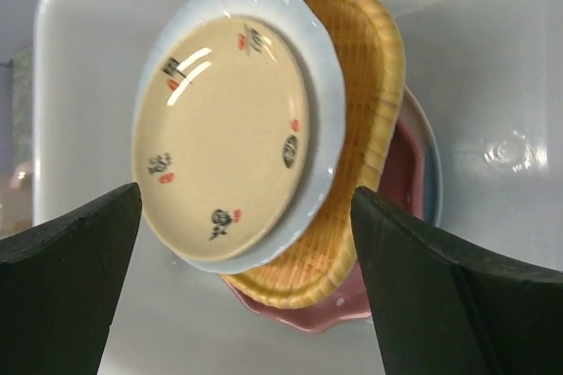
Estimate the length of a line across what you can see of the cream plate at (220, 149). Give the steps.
True span ≈ 14.7 cm
Edge pixels: (220, 19), (220, 259)
Span in the image = 259 - 19 = 240 px
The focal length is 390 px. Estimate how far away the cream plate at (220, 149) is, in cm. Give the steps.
Distance from the camera = focal length * true span / span in the image = 390 * 14.7 / 240 = 23.9 cm
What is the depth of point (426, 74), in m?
0.249
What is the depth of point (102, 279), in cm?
11.5
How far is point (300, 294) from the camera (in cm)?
21.9
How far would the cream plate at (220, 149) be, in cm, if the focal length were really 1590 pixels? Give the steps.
Distance from the camera = focal length * true span / span in the image = 1590 * 14.7 / 240 = 97.4 cm
